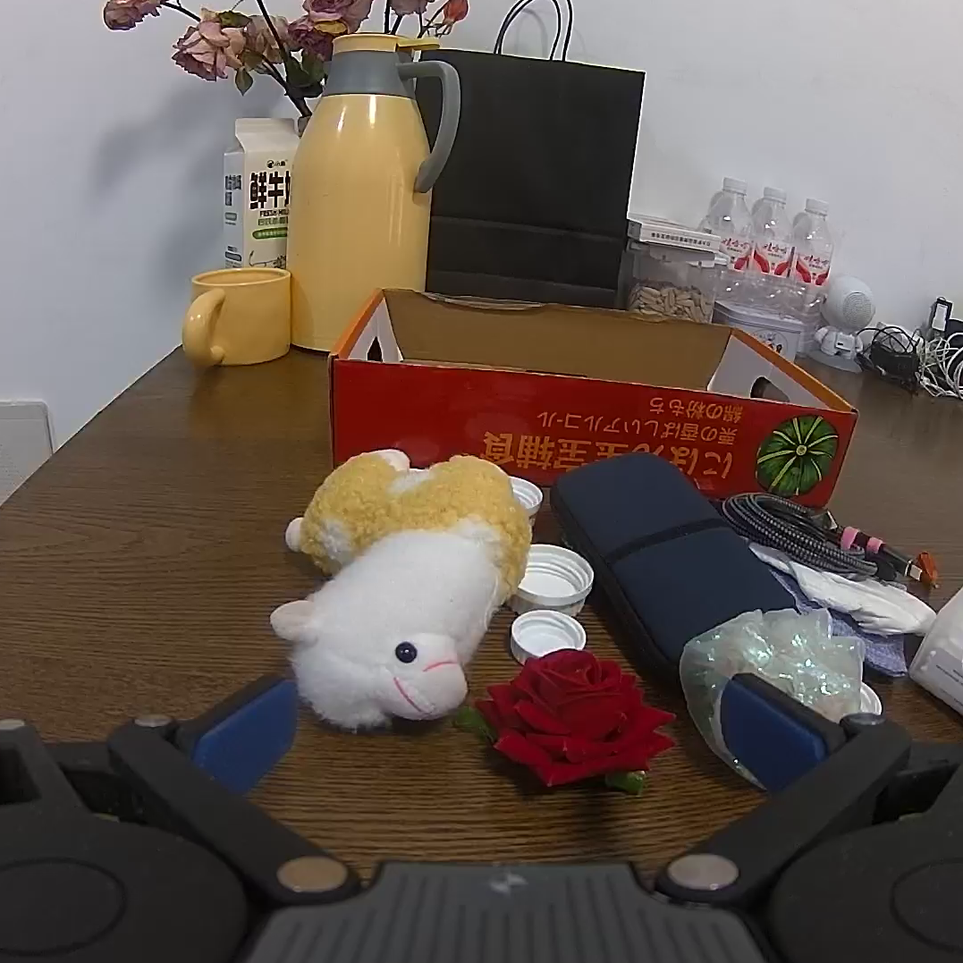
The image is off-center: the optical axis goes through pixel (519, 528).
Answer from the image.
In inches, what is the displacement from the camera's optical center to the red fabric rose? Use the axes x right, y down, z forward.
(0.7, 2.5, 7.8)

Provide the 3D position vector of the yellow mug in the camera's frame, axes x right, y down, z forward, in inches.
(-9.4, -6.7, 21.1)

